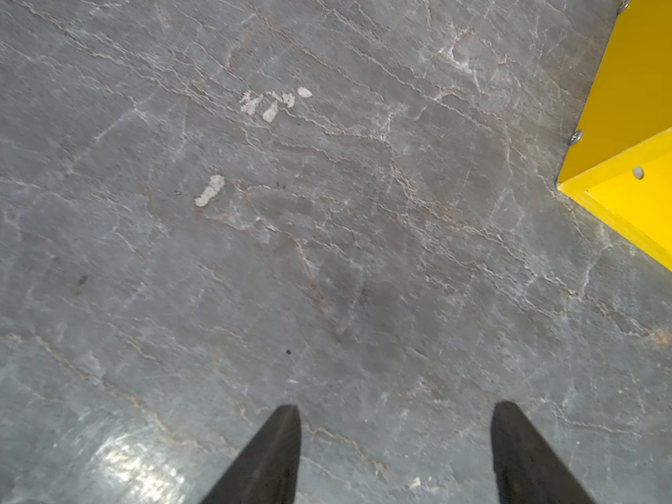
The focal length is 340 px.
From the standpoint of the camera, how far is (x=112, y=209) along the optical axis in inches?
6.69

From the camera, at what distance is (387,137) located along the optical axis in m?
0.19

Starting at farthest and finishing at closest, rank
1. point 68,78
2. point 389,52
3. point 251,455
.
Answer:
point 389,52 > point 68,78 > point 251,455

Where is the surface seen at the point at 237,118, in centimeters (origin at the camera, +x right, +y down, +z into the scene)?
(-4.9, -6.4, 18.2)

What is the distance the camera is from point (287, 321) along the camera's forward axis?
16.9cm

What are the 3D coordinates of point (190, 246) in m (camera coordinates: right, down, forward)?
(-0.064, -0.003, 0.170)

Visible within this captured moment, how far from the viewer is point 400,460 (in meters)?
0.16

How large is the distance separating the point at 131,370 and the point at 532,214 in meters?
0.21

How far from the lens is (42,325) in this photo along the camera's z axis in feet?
0.53

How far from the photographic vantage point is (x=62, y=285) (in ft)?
0.54

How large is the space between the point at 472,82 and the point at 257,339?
0.608ft

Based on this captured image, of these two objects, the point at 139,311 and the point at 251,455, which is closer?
the point at 251,455

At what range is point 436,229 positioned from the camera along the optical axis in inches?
7.24

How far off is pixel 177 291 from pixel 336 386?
8.2cm

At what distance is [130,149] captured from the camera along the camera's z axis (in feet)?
0.57

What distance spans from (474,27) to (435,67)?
0.147 feet

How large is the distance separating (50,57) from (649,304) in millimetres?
348

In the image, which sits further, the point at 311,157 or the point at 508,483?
the point at 311,157

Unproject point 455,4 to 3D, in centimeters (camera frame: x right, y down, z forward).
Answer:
(7.9, -15.4, 21.0)

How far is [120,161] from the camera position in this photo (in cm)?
17.3

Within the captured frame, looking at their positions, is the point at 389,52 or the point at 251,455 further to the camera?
the point at 389,52

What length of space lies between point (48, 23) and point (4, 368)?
5.70 inches

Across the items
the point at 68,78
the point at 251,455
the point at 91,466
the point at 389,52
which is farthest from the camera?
the point at 389,52
